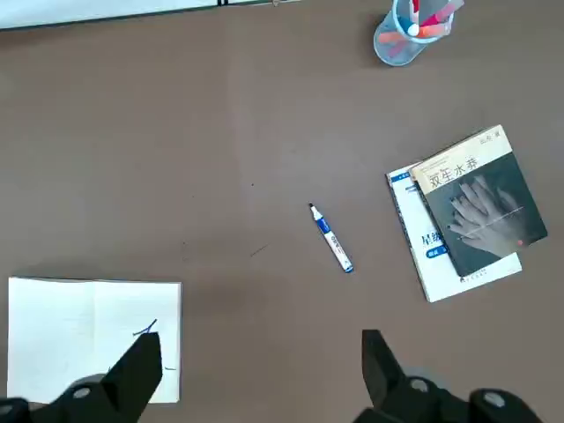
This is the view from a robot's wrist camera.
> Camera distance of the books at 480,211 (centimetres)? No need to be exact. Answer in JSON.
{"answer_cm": 57}
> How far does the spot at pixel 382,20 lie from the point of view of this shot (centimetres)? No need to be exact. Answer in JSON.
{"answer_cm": 58}
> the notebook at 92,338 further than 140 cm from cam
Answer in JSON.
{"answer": false}
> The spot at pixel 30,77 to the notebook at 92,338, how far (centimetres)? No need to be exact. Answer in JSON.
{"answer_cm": 46}
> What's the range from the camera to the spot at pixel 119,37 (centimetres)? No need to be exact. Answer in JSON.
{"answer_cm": 57}
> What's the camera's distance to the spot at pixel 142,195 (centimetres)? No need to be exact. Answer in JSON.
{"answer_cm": 58}
